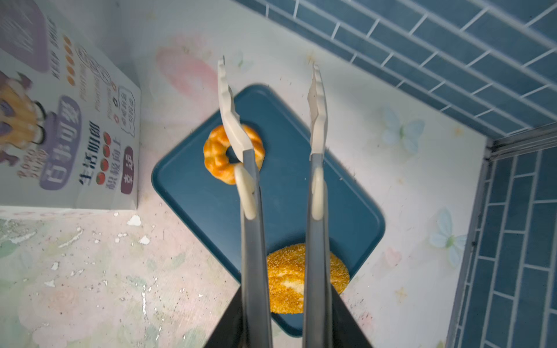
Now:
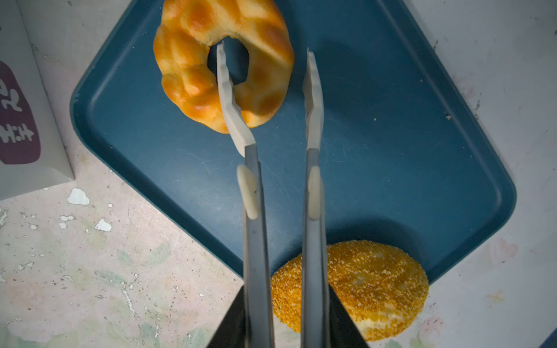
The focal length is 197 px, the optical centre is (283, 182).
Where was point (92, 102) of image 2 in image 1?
[162, 168]
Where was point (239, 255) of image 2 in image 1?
[230, 260]
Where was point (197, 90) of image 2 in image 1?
[220, 164]
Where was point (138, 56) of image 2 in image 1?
[192, 148]
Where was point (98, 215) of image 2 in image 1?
[143, 232]
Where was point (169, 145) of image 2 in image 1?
[198, 190]
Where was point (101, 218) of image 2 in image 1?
[145, 235]
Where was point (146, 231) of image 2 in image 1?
[171, 244]
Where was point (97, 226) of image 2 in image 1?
[140, 240]
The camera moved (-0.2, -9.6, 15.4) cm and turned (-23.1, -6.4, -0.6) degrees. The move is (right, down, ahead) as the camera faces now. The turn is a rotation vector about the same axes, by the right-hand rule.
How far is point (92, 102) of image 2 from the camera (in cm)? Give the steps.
In image 1: (162, 168)
Lens distortion: small
With the camera's turn undone = (162, 168) rotated by (23.1, 6.4, 0.6) degrees = (179, 83)
Shift in x = 179 − 92 = 87 px
Pixels from centre = 179 − 283 = -104 px
Depth = (focal length × move right − pixels from centre × move ahead) ÷ shift = (197 × (-0.2) − (-104) × 15.4) ÷ 87 = (-39.4 − (-1601.6)) ÷ 87 = 1562.2 ÷ 87 = 18.0 cm
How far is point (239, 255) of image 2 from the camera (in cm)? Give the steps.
In image 1: (230, 260)
Lens distortion: small
With the camera's turn undone = (230, 260) rotated by (23.1, 6.4, 0.6) degrees = (256, 176)
Shift in y = 176 − 255 = -79 px
Pixels from centre = 176 − 182 = -6 px
Depth = (focal length × move down − pixels from centre × move ahead) ÷ shift = (197 × (-9.6) − (-6) × 15.4) ÷ (-79) = (-1891.2 − (-92.4)) ÷ (-79) = -1798.8 ÷ (-79) = 22.8 cm
